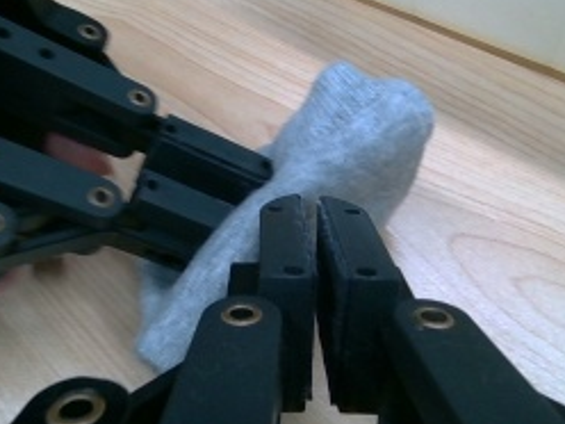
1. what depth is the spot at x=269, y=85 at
From the lens, the spot at x=269, y=85 is about 19.8 cm away.
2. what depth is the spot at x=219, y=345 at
From the lens, the spot at x=219, y=345 is about 6.1 cm away.
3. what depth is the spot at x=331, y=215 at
From the lens, the spot at x=331, y=215 is about 8.7 cm away.
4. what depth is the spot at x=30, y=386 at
From the lens, the spot at x=30, y=386 is about 13.6 cm away.
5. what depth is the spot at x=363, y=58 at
From the lens, the spot at x=363, y=58 is about 20.2 cm away.
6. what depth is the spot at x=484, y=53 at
From the lens, the spot at x=484, y=53 is about 19.7 cm away.
